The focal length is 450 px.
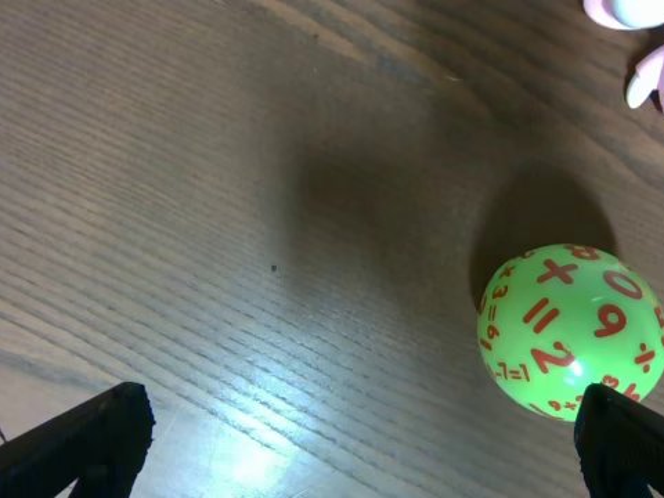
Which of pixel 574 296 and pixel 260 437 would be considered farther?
pixel 260 437

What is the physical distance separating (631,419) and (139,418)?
0.312ft

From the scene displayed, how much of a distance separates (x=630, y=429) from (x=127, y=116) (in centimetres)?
22.1

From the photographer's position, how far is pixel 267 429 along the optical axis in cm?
20.8

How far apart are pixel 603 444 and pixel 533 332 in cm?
6.5

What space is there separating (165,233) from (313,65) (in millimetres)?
103

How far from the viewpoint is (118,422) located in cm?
8.7

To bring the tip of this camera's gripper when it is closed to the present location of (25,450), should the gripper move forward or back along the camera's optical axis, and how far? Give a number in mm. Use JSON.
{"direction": "back", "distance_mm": 27}

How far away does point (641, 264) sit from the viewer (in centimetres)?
20.0

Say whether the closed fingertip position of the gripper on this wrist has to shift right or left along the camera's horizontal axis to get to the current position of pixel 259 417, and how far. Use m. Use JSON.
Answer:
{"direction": "left", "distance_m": 0.037}

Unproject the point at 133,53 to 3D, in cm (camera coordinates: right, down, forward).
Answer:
(-9.2, -9.1, 21.3)

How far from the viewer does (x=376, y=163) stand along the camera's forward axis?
8.14 inches

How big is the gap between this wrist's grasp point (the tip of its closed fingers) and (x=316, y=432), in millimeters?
123

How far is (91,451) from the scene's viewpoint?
8.0 cm

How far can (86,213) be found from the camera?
0.21 metres

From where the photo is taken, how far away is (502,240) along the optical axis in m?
0.20

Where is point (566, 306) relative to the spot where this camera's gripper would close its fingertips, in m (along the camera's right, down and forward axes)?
(0.073, -0.015, 0.048)

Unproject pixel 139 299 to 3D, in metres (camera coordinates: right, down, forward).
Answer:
(-0.088, 0.023, 0.211)

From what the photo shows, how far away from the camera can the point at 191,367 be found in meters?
0.21

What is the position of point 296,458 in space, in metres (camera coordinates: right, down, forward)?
(-0.016, 0.097, 0.207)

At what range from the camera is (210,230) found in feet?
0.69

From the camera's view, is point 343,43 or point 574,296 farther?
point 343,43

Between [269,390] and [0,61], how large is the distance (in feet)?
0.65

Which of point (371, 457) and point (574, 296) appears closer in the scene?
point (574, 296)
